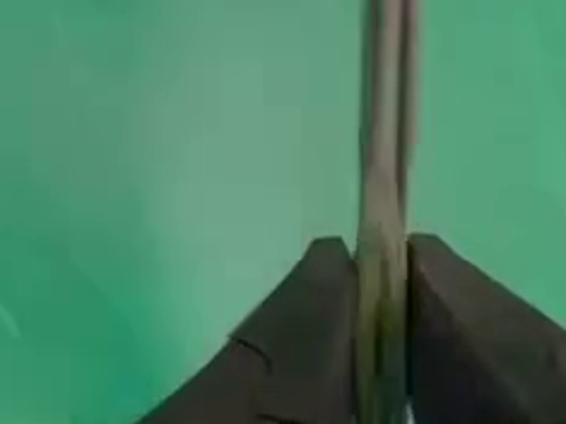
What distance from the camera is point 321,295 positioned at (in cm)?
8.6

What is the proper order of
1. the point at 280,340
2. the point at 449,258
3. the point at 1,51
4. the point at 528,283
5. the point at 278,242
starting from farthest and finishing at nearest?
1. the point at 528,283
2. the point at 278,242
3. the point at 1,51
4. the point at 449,258
5. the point at 280,340

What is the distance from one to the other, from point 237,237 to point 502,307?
5.52 inches

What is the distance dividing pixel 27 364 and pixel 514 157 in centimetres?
15.5

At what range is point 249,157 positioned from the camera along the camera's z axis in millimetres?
219

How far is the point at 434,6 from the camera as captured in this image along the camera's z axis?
0.774 ft

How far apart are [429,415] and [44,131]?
14.2 centimetres

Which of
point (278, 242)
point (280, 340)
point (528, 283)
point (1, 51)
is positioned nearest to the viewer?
point (280, 340)

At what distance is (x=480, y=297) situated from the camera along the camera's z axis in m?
0.086

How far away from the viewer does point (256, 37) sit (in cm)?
21.9

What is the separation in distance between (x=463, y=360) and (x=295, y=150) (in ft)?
0.488

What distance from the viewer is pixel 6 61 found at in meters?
0.199

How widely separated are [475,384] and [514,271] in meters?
0.179

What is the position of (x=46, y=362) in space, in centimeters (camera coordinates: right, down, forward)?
(-6.0, 3.8, 20.4)

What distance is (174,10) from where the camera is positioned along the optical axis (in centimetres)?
21.2

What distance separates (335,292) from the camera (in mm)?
87

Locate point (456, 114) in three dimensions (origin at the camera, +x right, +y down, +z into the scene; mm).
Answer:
(54, -30, 239)

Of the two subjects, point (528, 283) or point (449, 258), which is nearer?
point (449, 258)

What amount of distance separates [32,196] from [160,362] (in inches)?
2.17

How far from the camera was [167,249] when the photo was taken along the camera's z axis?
21.2 cm

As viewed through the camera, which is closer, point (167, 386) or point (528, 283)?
point (167, 386)

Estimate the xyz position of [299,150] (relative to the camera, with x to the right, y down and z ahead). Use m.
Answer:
(0.005, -0.018, 0.223)

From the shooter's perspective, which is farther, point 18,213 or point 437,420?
point 18,213
